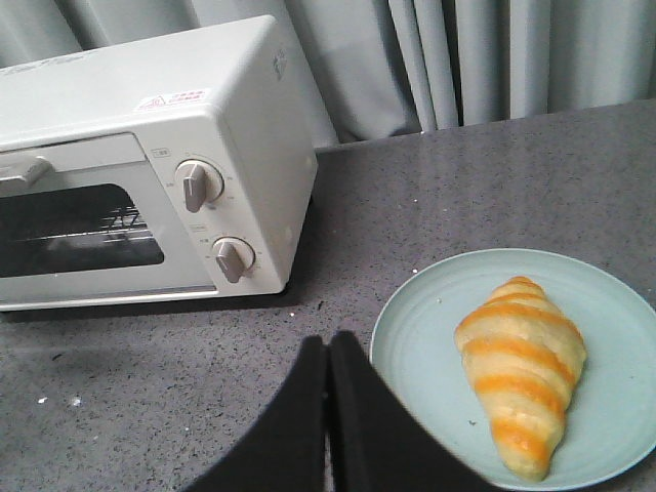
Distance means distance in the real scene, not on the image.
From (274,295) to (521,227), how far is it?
0.808 feet

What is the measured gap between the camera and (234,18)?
605 mm

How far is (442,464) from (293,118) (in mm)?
473

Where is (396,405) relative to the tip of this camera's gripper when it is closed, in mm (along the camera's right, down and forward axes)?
(10, -4, -35)

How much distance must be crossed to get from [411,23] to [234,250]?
356mm

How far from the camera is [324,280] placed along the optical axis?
0.487 m

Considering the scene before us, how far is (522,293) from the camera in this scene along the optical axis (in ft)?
1.203

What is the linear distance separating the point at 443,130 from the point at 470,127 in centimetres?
3.5

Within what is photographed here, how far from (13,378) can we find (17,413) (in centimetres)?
4.7

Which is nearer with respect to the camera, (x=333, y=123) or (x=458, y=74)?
(x=458, y=74)

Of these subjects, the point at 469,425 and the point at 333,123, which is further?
the point at 333,123

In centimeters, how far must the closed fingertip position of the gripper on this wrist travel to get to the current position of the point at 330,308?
34.1

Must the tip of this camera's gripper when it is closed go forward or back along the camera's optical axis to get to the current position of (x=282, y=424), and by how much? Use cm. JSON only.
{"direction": "back", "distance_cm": 4.1}

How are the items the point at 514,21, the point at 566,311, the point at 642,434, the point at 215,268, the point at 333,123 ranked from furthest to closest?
the point at 333,123, the point at 514,21, the point at 215,268, the point at 566,311, the point at 642,434

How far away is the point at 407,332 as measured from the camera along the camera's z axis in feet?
1.325

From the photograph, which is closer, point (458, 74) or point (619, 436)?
point (619, 436)

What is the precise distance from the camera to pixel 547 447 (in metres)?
0.300

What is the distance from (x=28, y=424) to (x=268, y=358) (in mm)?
212

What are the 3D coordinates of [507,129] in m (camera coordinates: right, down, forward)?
(0.217, -0.130, 0.623)

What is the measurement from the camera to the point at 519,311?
0.343 metres

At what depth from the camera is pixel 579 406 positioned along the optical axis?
0.333m

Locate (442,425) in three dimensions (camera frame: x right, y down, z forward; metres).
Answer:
(0.075, 0.129, 0.343)

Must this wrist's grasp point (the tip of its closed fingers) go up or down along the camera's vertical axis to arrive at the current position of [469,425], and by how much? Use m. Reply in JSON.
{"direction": "down", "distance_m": 0.096}

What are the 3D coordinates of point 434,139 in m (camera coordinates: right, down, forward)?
(0.131, -0.122, 0.645)

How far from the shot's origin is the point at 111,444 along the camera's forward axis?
15.63 inches

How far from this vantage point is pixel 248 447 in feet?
0.233

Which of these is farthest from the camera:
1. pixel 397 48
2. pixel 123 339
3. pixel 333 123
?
pixel 333 123
